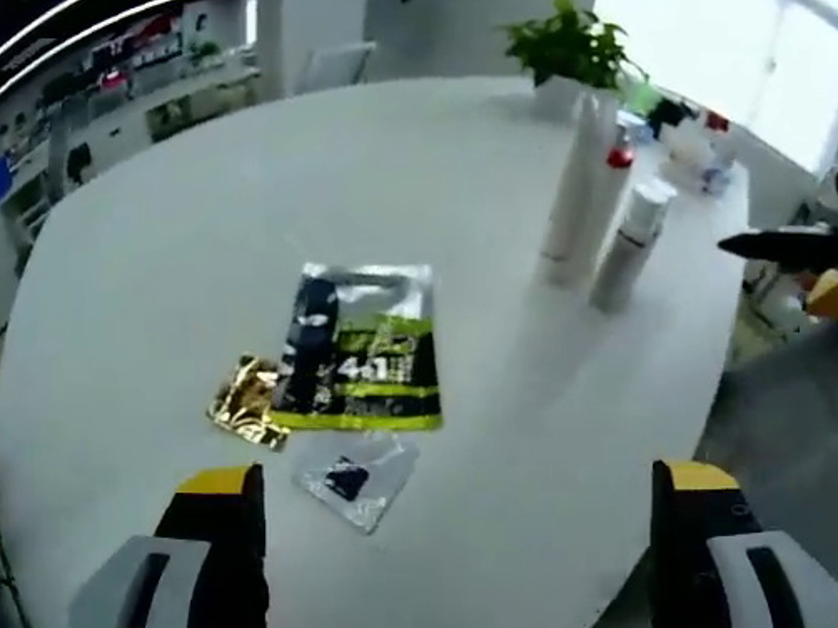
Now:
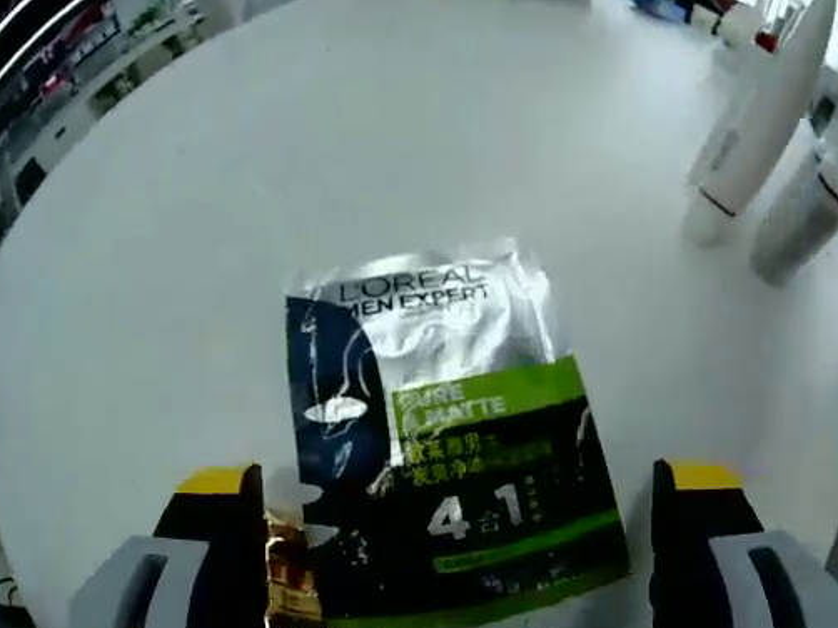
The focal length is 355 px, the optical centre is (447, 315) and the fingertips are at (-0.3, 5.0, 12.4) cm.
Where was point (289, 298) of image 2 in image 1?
[304, 274]
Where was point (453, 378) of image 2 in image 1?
[372, 315]
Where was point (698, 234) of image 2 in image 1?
[542, 275]
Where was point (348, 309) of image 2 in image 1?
[332, 283]
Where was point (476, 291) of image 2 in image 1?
[396, 283]
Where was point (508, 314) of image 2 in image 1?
[408, 295]
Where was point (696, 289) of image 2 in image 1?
[530, 304]
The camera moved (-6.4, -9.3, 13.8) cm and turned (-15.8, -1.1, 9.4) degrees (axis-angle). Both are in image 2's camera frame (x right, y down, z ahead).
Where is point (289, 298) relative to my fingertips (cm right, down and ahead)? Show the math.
Same point in image 1: (304, 274)
Lens distortion: small
Without the rotation = (304, 274) rotated by (15.8, 1.1, -9.4) degrees = (290, 196)
Shift in y = 196 - 298 = -102 px
Pixels from centre = 196 - 315 = -119 px
Depth = (focal length × move down - pixels from centre × move ahead) / shift = (355 × (-9.3) - (-119) × 13.8) / (-102) = (-3301.5 - (-1642.2)) / (-102) = -1659.3 / (-102) = 16.3 cm
Right of the camera ≈ -7.8 cm
Down from the camera ≈ -0.9 cm
Offset = (right, down, depth) - fingertips = (-7.8, -0.9, 16.3) - (-0.3, 5.0, 12.4) = (-7.5, -5.9, 3.9) cm
Would the fingertips close on that exact spot? no
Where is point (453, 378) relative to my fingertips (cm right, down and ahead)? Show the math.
Same point in image 1: (372, 315)
Lens distortion: small
Without the rotation = (372, 315) rotated by (15.8, 1.1, -9.4) degrees = (369, 228)
Shift in y = 228 - 378 = -150 px
Pixels from centre = 228 - 315 = -87 px
Depth = (focal length × move down - pixels from centre × move ahead) / shift = (355 × (-9.3) - (-87) × 13.8) / (-150) = (-3301.5 - (-1200.6)) / (-150) = -2100.9 / (-150) = 14.0 cm
Right of the camera = (x - centre x) × depth / focal length = (453 - 447) × 14.0 / 355 = 0.2 cm
Down from the camera = (y - centre y) × depth / focal length = (378 - 315) × 14.0 / 355 = 2.5 cm
Offset = (right, down, depth) - fingertips = (0.2, 2.5, 14.0) - (-0.3, 5.0, 12.4) = (0.5, -2.5, 1.6) cm
Would the fingertips close on that exact spot? no
